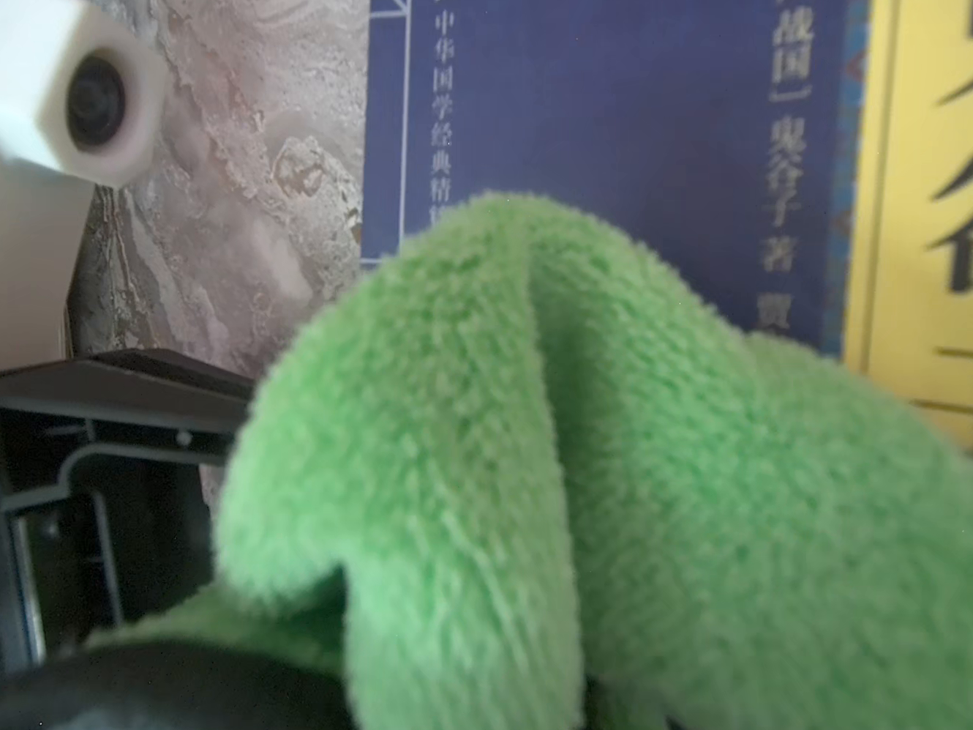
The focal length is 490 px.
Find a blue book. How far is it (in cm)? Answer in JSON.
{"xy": [620, 39], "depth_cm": 8.8}
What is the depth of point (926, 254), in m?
0.067
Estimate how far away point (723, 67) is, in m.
0.080
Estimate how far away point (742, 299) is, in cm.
7.9
